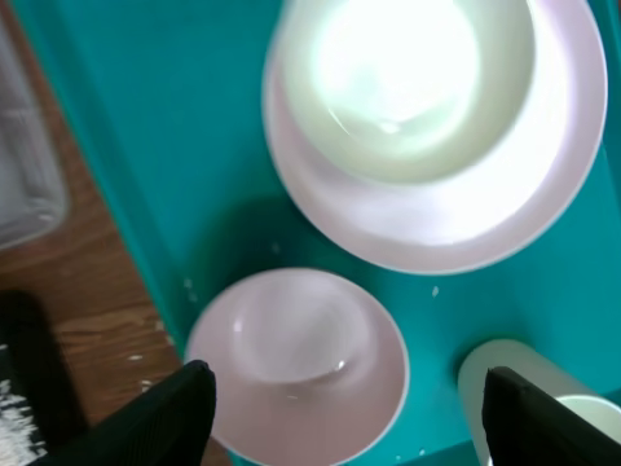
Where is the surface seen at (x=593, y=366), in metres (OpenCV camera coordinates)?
(0.191, 0.091, 0.265)

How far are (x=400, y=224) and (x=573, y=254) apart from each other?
0.113 meters

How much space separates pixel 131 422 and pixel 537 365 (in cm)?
22.4

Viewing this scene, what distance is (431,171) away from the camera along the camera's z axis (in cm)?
24.6

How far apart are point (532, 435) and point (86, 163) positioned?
0.893 feet

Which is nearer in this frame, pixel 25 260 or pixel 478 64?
pixel 478 64

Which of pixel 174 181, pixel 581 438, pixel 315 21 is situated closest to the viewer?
pixel 581 438

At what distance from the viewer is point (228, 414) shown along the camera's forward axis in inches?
9.72

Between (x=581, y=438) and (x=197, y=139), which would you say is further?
(x=197, y=139)

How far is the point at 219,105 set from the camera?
0.818 ft

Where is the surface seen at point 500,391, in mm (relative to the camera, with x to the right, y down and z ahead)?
(39, 33, 83)

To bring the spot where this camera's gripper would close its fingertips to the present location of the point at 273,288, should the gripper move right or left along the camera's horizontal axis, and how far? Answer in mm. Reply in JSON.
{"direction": "left", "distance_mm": 30}

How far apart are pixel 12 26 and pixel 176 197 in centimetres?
12.7

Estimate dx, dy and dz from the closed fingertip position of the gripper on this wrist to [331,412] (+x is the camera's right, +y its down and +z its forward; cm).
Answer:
(0.6, 7.9, 16.8)

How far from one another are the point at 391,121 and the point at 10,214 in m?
0.230

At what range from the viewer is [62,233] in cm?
27.4

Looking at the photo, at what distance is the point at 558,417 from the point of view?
6.4 centimetres

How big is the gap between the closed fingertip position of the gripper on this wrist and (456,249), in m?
0.174

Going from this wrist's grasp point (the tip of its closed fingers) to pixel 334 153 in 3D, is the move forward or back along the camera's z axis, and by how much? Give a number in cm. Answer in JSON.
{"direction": "forward", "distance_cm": 15.1}

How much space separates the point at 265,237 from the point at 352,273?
0.191 feet

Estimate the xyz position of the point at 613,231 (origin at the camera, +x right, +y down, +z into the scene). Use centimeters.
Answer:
(19.1, -0.1, 24.6)

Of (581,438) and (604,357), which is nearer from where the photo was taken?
(581,438)

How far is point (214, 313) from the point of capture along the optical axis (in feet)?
0.752

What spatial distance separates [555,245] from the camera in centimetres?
25.0

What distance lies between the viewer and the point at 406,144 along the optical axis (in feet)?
0.800

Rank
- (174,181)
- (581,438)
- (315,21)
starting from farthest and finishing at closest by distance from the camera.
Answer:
(174,181) > (315,21) > (581,438)

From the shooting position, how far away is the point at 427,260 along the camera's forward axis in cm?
24.5
